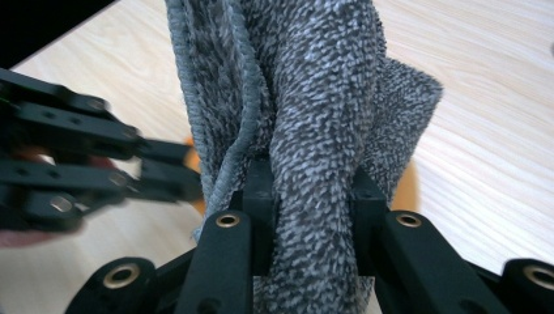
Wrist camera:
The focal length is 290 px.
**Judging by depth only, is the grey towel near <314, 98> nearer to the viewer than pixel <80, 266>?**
yes

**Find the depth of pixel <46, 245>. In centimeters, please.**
25.6 centimeters

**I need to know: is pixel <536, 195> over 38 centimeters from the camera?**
no

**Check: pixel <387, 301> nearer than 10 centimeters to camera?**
yes

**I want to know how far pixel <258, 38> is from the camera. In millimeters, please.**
86 millimeters

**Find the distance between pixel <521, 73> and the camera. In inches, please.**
10.8 inches

